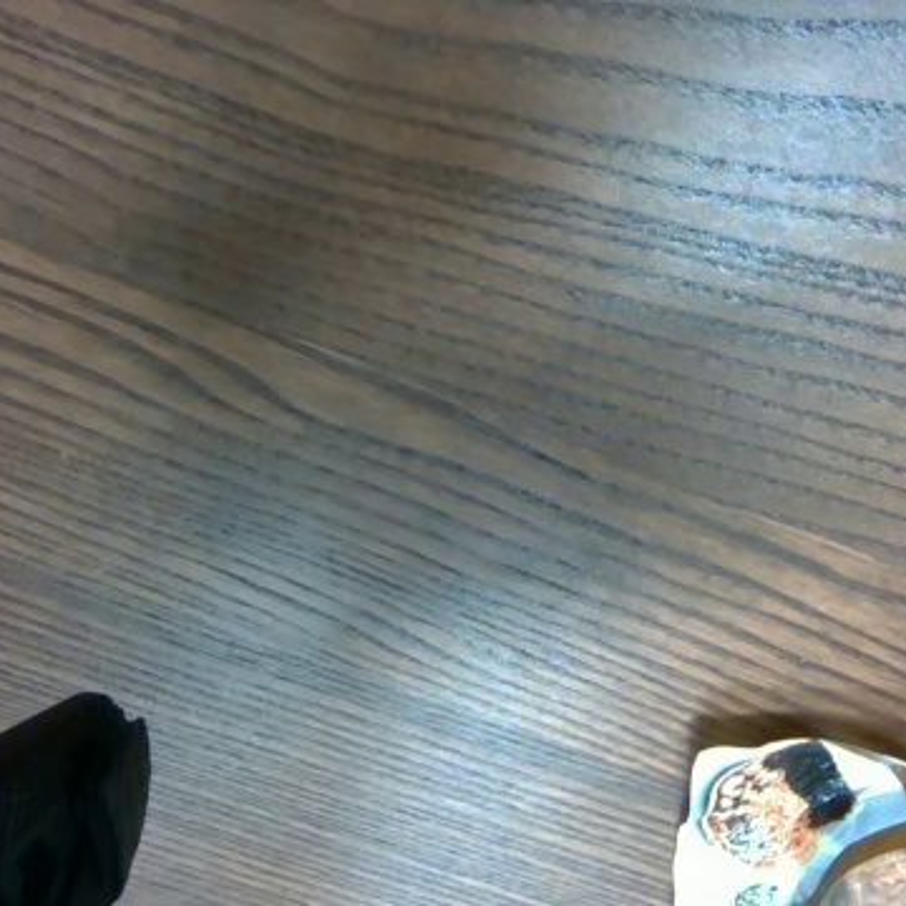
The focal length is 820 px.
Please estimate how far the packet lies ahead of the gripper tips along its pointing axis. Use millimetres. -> 68 mm
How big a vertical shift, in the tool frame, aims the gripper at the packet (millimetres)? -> 97 mm down
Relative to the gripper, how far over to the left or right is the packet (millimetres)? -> 73 mm to the right
